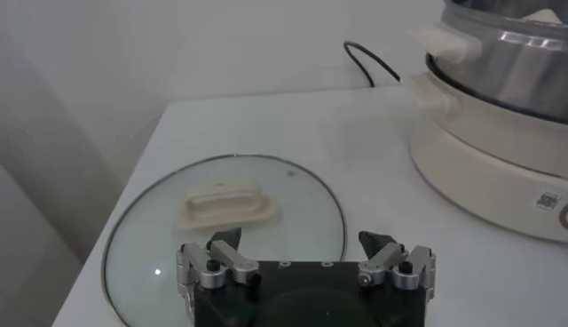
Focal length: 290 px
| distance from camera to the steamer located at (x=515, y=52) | 0.26 m |
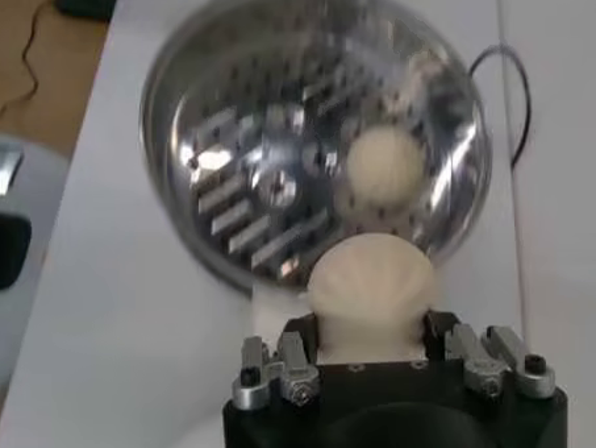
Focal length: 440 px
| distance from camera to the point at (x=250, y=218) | 0.41 m |
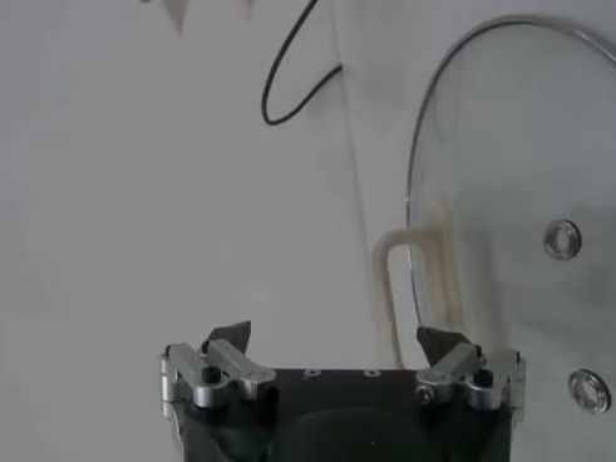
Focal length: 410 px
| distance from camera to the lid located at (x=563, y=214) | 0.17 m |
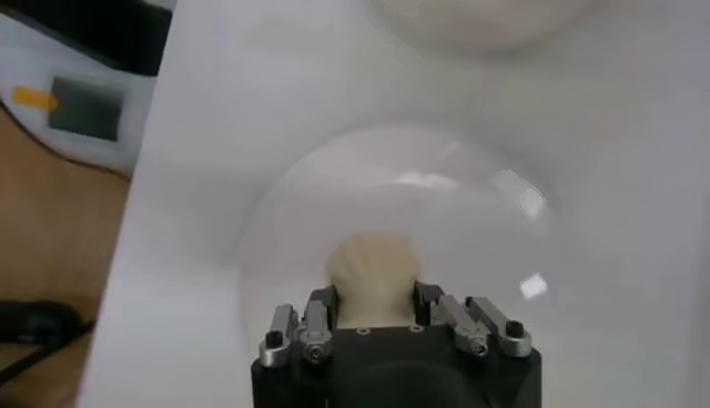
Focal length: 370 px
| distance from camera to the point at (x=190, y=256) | 0.35 m |
